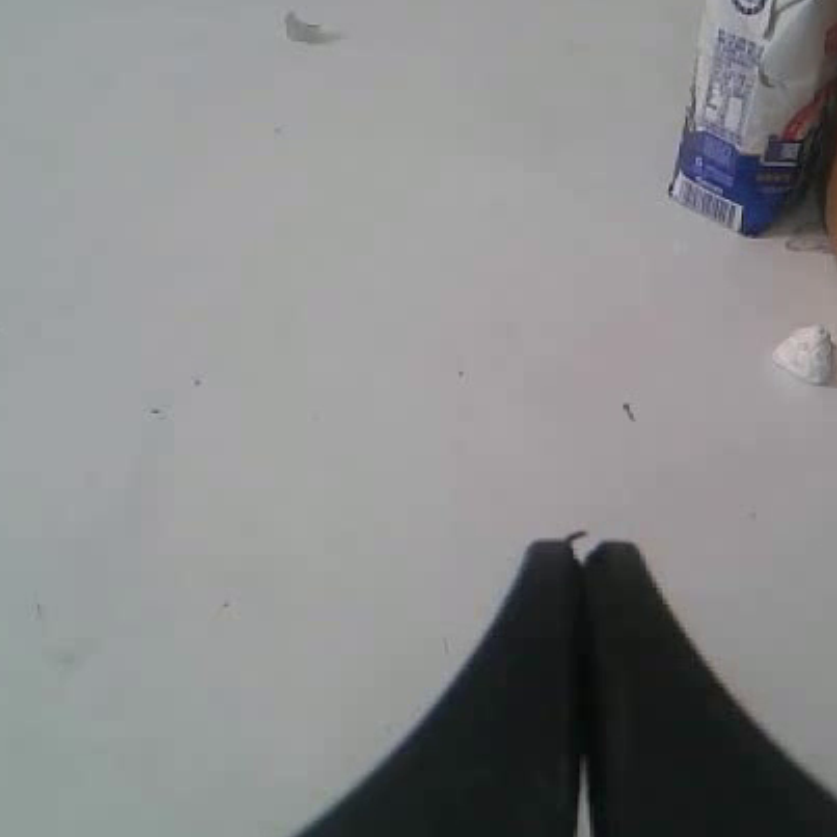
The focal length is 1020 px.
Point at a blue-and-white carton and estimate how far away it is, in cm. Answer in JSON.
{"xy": [765, 88], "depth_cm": 36.3}
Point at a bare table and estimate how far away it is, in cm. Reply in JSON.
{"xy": [223, 306], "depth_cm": 34.6}
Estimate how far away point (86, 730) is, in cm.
23.5
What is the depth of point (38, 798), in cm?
22.3
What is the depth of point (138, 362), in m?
0.323
